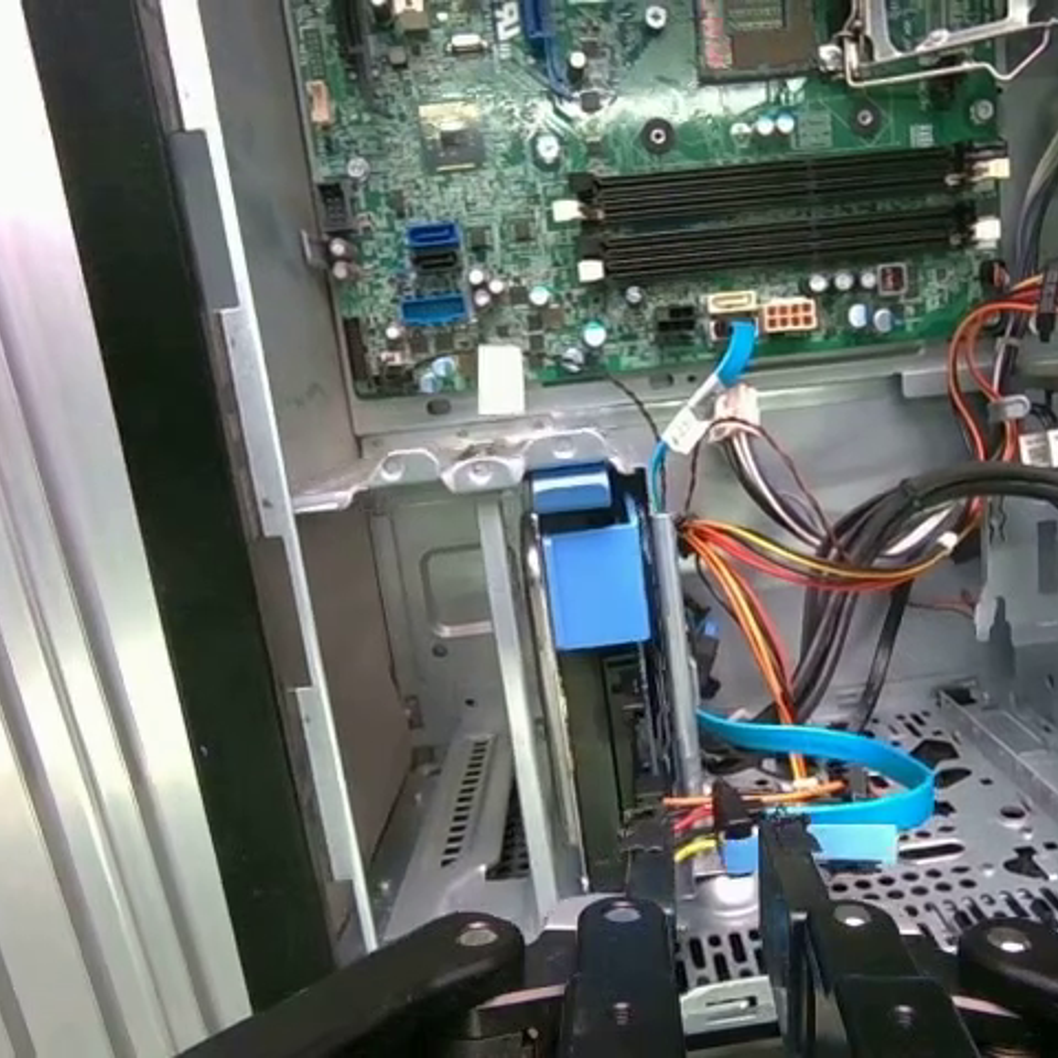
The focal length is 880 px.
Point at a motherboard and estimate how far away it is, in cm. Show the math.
Position in the image: (580, 186)
Edges: (318, 199), (1000, 161)
Size in pixels = √((1000 - 318)² + (199 - 161)²) = 683 px
True size ≈ 23.9 cm
Distance = focal length × true size / size in pixels = 880 × 23.9 / 683 = 30.8 cm
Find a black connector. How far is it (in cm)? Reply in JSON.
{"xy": [724, 810], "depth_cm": 19.1}
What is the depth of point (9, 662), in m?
0.343
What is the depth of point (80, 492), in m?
0.333
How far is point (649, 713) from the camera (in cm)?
20.4
